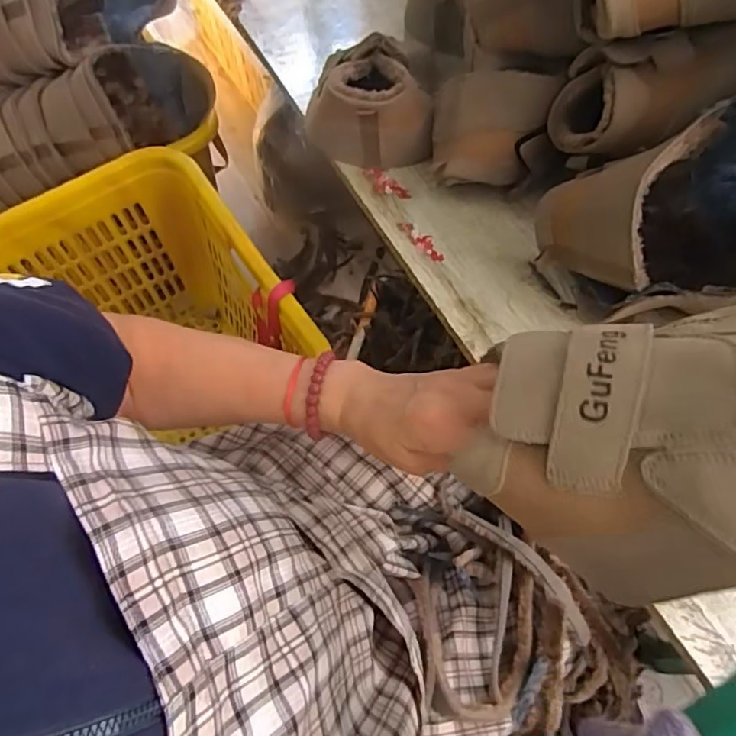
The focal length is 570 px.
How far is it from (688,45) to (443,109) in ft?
0.754

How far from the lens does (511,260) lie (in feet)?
2.046

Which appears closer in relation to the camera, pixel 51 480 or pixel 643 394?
pixel 51 480

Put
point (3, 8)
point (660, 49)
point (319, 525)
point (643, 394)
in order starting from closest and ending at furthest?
point (643, 394) < point (319, 525) < point (660, 49) < point (3, 8)

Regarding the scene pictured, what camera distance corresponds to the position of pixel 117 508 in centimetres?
23.3

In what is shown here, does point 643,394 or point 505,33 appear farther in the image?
point 505,33

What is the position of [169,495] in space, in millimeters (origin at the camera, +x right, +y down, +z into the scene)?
(-92, 59, 265)

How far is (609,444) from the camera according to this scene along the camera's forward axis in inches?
10.72

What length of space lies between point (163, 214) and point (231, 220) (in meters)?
0.199

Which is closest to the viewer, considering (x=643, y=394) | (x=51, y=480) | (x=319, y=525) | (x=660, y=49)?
(x=51, y=480)

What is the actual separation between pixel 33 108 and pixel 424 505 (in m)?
0.849

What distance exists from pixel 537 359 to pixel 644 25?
34.5 cm

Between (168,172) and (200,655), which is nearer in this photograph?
(200,655)

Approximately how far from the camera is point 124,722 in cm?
19.3

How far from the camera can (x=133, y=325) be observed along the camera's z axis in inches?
16.32

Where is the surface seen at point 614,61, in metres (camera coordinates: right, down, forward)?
(0.222, -0.276, 0.515)

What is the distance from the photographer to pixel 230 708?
24.1cm

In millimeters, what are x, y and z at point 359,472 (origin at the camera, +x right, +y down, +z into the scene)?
(-8, 99, 536)

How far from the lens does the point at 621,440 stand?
270 millimetres

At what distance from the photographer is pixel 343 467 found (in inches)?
21.06

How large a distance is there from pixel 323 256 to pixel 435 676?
1007mm

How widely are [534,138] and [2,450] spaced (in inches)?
22.32

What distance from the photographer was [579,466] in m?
0.278
